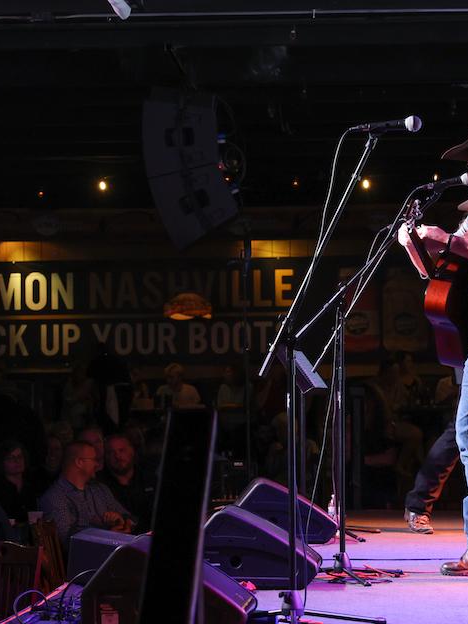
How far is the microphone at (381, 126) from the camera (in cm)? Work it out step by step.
Edges: (349, 128), (422, 127)
Physical size parallel to the image plane ≈ 26.8 cm
Size in pixels = √((422 - 349)² + (128 - 127)²) = 73 px
Focal length ≈ 1180 px
Distance = focal length · physical size / size in pixels = 1180 · 26.8 / 73 = 433.2 cm
